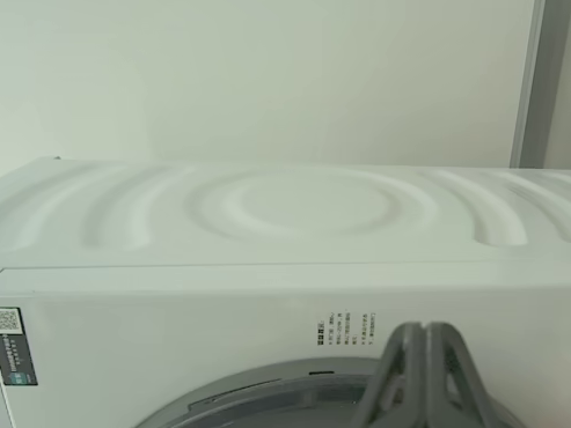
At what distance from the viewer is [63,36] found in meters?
0.741

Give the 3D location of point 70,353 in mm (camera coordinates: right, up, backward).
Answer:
(-114, -76, -327)

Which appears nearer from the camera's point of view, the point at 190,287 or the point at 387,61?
the point at 190,287

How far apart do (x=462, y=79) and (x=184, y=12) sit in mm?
355

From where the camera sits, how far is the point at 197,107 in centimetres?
76.8

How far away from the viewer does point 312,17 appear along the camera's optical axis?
73.1 centimetres

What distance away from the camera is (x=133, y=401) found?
0.336 m

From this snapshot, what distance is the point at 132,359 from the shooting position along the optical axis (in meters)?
0.327

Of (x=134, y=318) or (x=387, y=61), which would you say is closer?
(x=134, y=318)

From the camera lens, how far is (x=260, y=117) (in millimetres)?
788

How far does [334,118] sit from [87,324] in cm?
52.8

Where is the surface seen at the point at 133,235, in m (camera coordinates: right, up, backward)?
(-0.095, -0.015, -0.393)

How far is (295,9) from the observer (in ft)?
2.389

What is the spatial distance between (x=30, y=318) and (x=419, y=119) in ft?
1.928

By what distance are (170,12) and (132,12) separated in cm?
4.2

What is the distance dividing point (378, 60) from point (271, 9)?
14.3 cm

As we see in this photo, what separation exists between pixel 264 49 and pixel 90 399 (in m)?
0.518

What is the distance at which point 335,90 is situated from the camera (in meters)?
0.769

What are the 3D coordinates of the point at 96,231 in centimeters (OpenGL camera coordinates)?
(-11.9, -1.3, -39.9)

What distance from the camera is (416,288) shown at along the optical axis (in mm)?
315
